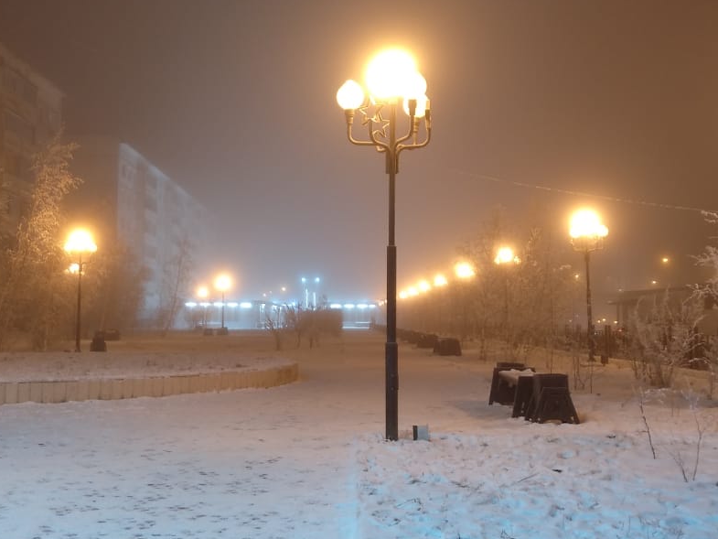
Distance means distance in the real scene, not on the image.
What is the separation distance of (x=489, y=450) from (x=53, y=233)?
19669 mm

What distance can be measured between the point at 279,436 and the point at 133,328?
49817mm

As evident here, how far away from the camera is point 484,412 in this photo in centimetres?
1284

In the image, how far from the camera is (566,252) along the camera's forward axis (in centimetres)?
3789

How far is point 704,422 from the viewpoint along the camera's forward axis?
33.7 feet

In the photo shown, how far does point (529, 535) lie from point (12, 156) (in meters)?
50.0

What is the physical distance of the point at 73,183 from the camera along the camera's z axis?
26853 millimetres

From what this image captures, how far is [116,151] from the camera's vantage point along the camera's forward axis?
73.4 meters

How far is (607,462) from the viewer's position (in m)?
7.37

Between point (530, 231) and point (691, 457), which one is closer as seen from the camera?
point (691, 457)

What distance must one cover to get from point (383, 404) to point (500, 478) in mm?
7182

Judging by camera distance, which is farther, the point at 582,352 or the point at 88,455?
the point at 582,352

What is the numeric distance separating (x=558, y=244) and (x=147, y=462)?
1263 inches

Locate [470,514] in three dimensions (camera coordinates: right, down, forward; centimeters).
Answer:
(79, 174, 568)

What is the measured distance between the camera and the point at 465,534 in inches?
205

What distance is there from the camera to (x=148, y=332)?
57760mm

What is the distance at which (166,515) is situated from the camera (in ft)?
19.5

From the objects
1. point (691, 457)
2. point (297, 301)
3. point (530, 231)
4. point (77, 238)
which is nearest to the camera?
point (691, 457)

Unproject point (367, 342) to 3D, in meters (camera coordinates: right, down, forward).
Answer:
(0.45, 4.09, 44.66)

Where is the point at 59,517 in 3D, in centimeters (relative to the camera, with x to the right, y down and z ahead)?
(-222, 184, 586)

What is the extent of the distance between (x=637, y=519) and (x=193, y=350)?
24757 mm

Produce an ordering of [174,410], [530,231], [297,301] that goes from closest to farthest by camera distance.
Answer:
[174,410] → [530,231] → [297,301]

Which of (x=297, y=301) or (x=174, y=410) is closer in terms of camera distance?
(x=174, y=410)
